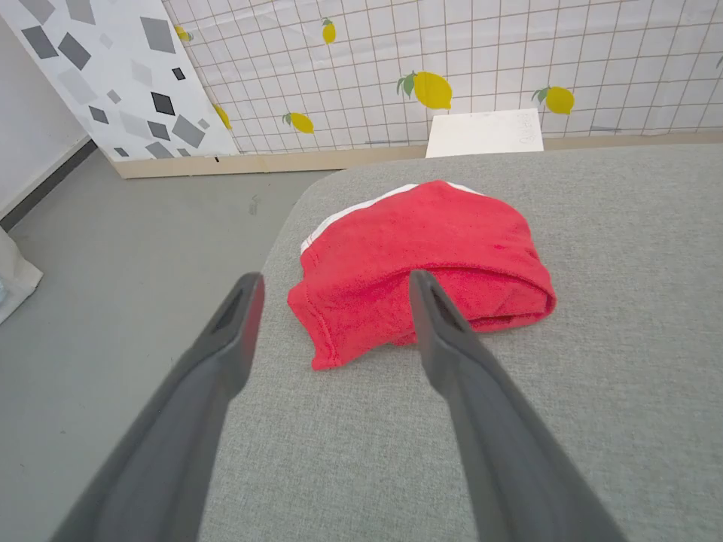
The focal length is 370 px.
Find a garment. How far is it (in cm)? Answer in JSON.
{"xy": [422, 255], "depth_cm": 23.4}
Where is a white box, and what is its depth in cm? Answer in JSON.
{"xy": [484, 132], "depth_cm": 76.4}
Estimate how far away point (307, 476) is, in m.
0.224
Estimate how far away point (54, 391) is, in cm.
81.6
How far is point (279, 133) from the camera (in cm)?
101.3
